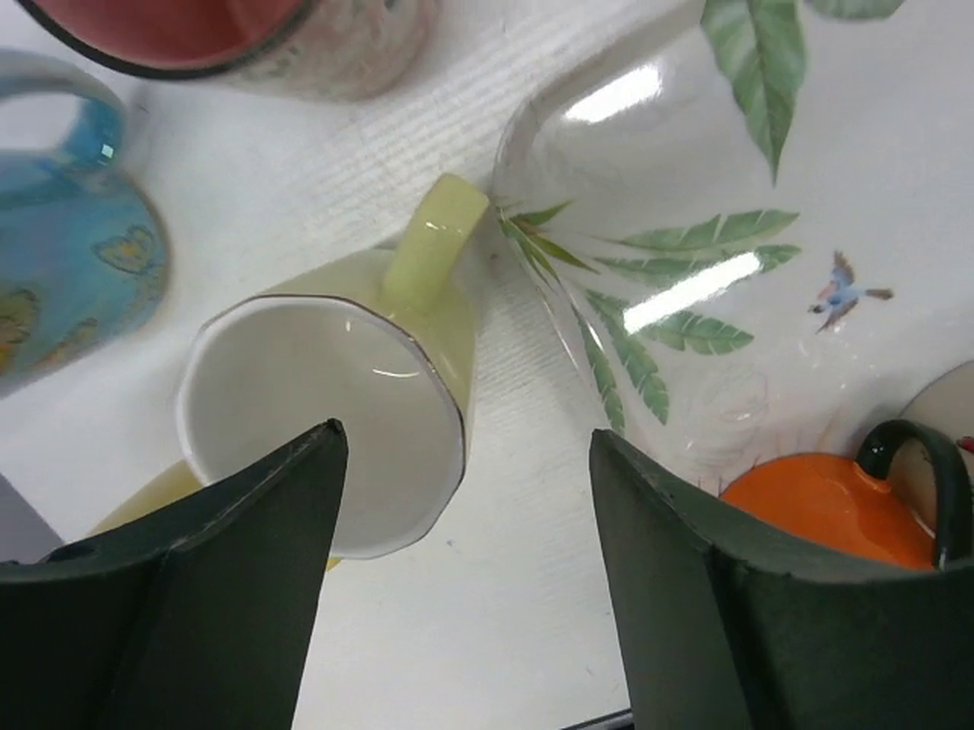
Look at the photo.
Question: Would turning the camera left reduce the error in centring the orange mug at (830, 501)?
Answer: no

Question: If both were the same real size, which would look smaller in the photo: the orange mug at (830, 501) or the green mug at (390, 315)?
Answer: the orange mug

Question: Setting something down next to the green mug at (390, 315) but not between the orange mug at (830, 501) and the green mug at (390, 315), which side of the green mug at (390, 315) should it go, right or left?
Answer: left

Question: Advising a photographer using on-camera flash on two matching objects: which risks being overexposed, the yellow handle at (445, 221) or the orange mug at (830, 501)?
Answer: the yellow handle

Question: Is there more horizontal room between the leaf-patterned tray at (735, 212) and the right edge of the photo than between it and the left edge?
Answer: no

